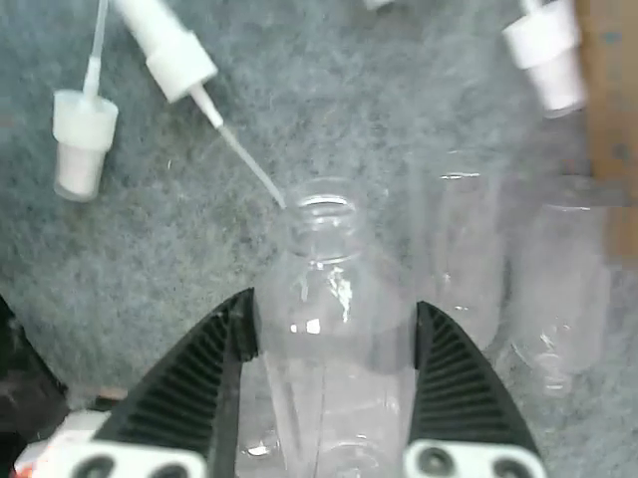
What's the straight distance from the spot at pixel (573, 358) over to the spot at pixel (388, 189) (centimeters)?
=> 14.8
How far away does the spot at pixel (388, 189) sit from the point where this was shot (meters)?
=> 0.210
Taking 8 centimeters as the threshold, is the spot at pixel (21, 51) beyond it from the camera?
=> yep
